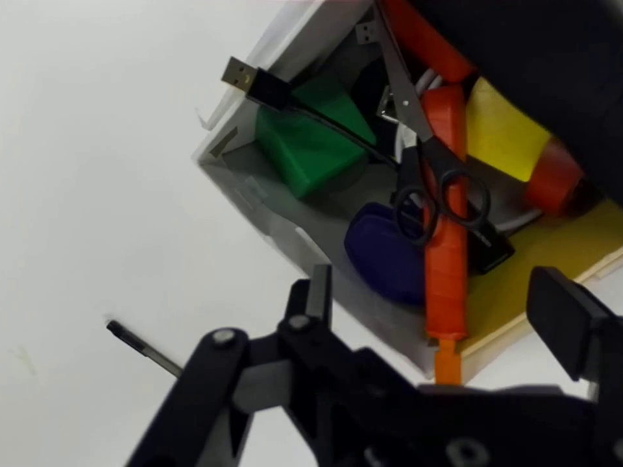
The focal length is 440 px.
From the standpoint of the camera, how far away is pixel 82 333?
1.496 ft

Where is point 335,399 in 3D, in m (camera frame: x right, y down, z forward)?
(0.005, 0.033, 0.087)

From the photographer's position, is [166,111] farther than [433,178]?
Yes

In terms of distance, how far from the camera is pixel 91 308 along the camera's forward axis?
44.0 centimetres

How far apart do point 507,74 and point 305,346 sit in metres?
0.131

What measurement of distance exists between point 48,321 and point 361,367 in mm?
459

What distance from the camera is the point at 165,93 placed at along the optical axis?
1.097ft

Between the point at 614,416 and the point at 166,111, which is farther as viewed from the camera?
the point at 166,111

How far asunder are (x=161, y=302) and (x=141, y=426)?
0.541 feet

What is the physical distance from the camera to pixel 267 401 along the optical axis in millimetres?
115

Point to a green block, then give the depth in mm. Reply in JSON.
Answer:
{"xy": [311, 139], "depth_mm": 235}

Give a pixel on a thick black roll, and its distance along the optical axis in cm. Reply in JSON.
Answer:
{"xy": [616, 117], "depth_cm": 15.2}

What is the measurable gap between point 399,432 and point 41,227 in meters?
0.429

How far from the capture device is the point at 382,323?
24.6 centimetres

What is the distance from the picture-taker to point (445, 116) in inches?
8.79

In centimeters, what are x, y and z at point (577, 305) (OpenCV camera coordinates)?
(7.8, 2.1, 12.5)

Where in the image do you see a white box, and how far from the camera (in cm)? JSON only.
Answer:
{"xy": [505, 332], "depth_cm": 21.7}

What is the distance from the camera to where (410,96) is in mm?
231

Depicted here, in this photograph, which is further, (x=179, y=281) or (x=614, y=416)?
(x=179, y=281)

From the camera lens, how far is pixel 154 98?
33.9 centimetres
